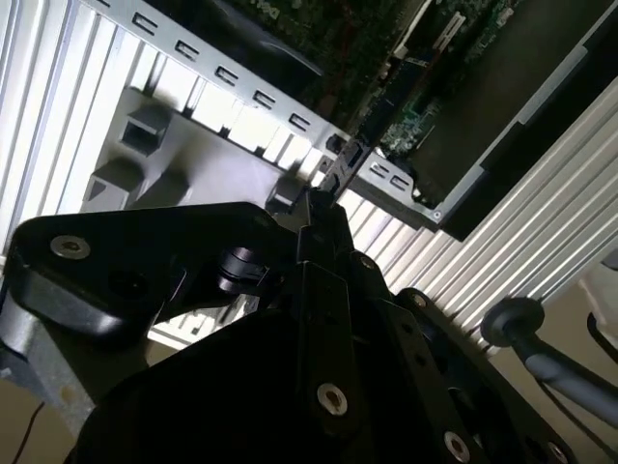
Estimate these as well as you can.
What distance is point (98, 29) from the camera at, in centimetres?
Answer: 33.4 cm.
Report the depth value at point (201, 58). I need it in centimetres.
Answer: 19.2 cm.
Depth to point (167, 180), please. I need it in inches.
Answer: 15.1 in.
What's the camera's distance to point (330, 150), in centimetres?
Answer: 21.5 cm.
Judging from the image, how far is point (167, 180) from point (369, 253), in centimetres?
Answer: 23.5 cm.
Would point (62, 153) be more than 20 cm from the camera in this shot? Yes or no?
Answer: Yes.
